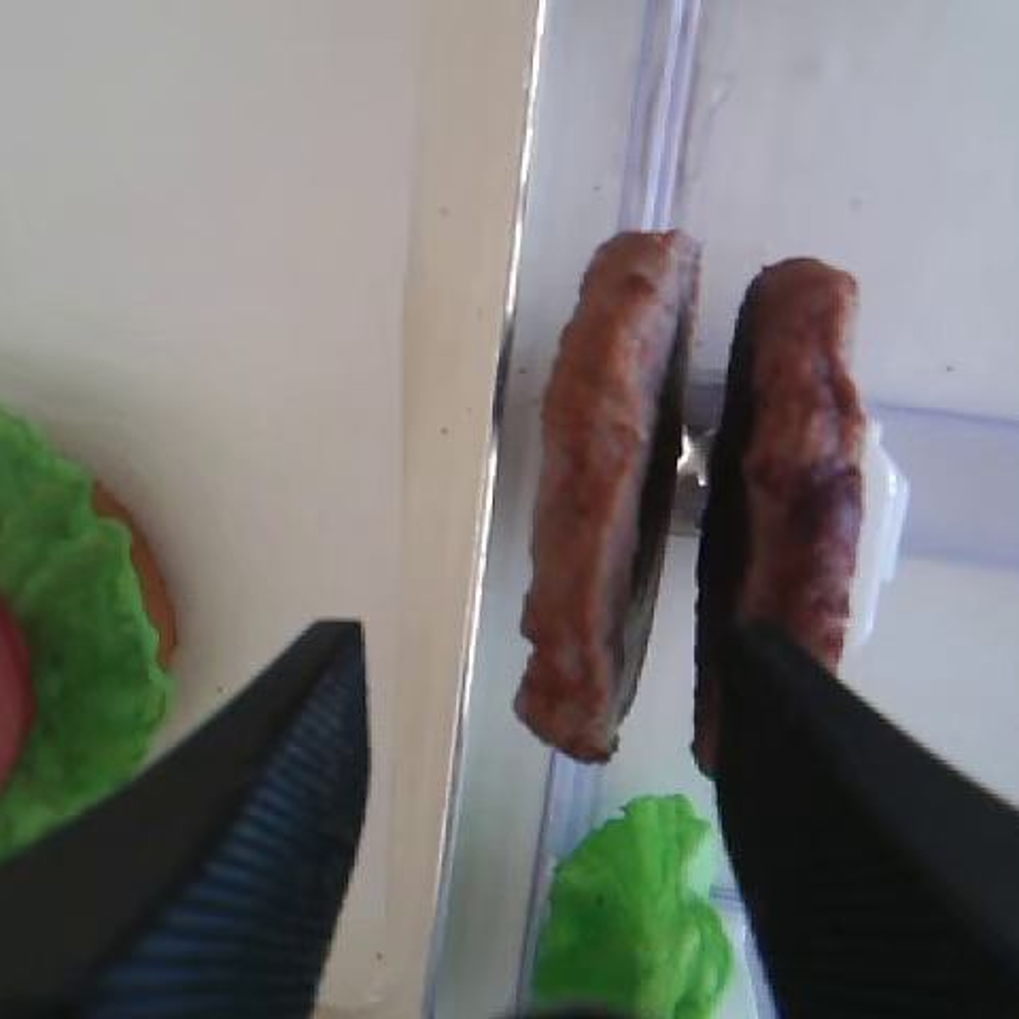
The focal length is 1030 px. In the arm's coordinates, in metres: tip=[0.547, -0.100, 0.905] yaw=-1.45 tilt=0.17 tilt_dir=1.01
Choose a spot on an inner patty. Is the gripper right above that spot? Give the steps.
Inner patty: at (603, 497)
Spot straight below the gripper: (565, 601)
Gap right in the picture ≈ 0.005 m
Gap up in the picture ≈ 0.017 m
Picture right, in the arm's axes = (cos(yaw), sin(yaw)) = (cos(-1.45), sin(-1.45)) = (0.121, -0.993)
Picture up, in the arm's axes = (-sin(yaw), cos(yaw)) = (0.993, 0.121)
Move = gap right · picture right + gap up · picture up = 0.005 · (0.121, -0.993) + 0.017 · (0.993, 0.121) = (0.017, -0.003) m
New position = tip + move = (0.547, -0.100) + (0.017, -0.003) = (0.564, -0.103) m
Distance to move = √(0.017² + (-0.003)²) = 0.017 m
Lined up (within 0.02 m)? 0.017 < 0.02, so yes
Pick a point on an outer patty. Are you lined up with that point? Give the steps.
Outer patty: at (792, 489)
Spot straight below the gripper: (565, 601)
Gap right in the picture ≈ 0.031 m
Gap up in the picture ≈ 0.019 m
Picture right, in the arm's axes = (cos(yaw), sin(yaw)) = (cos(-1.45), sin(-1.45)) = (0.121, -0.993)
Picture up, in the arm's axes = (-sin(yaw), cos(yaw)) = (0.993, 0.121)
Move = gap right · picture right + gap up · picture up = 0.031 · (0.121, -0.993) + 0.019 · (0.993, 0.121) = (0.023, -0.028) m
New position = tip + move = (0.547, -0.100) + (0.023, -0.028) = (0.570, -0.128) m
Distance to move = √(0.023² + (-0.028)²) = 0.036 m
Lined up (within 0.02 m)? 0.036 ≥ 0.02, so no
